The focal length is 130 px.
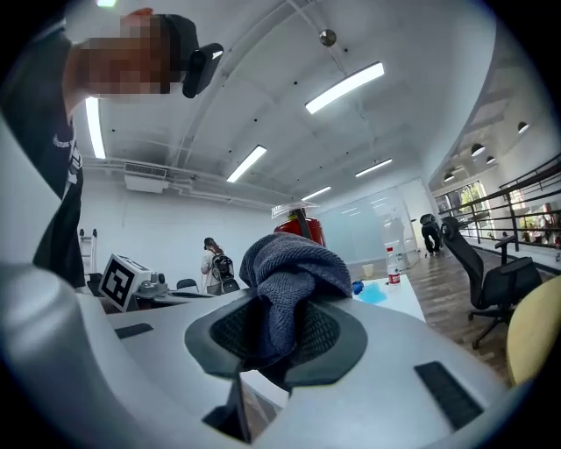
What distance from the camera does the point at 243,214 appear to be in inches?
170.91

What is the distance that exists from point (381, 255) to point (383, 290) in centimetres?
457.0

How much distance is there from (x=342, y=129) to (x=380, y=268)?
3.92 meters

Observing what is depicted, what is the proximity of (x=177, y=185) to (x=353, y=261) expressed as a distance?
19.943 feet

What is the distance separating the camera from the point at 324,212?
216.95 inches

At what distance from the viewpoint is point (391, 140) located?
3.08 meters

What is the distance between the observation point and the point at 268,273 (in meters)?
0.09

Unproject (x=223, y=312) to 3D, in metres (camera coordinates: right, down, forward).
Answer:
(-0.030, 0.050, 0.062)

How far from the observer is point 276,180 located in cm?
489.8

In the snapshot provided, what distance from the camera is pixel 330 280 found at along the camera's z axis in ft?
0.28

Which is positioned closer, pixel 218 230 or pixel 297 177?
pixel 218 230

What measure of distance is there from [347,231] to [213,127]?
5291mm

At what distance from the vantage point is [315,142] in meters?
3.30

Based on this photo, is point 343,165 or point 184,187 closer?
point 184,187

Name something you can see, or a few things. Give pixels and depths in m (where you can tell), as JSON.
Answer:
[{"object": "extinguisher", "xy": [300, 231]}, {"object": "cloth", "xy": [294, 281], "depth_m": 0.081}, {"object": "water bottle", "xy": [394, 267]}]

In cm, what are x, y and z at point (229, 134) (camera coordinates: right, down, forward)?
(-108.5, -194.8, 253.0)

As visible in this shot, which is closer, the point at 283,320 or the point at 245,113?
the point at 283,320

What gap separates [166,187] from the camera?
8.149 ft
